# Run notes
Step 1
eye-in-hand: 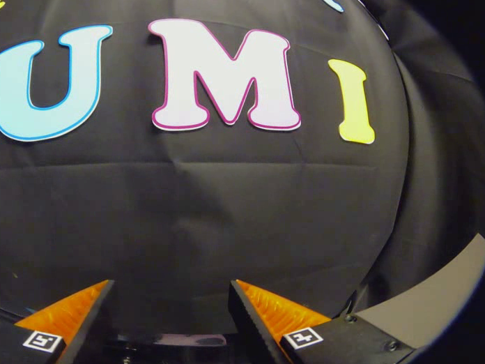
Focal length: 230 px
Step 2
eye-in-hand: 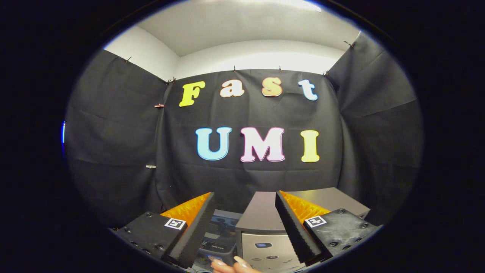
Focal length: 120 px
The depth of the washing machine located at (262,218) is 29.7 centimeters.
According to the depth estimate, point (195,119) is 108.4 centimeters from the camera.
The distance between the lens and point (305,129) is 96.5 centimeters.
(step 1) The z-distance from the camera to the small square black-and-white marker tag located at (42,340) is 3.9 centimeters.
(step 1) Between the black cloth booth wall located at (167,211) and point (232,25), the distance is 54.2 centimeters.
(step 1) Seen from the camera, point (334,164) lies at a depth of 60.1 centimeters.
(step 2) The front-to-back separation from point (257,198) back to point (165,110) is 71.1 centimeters.
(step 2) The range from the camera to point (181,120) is 109.7 centimeters.
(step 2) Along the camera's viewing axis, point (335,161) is 85.8 centimeters out.
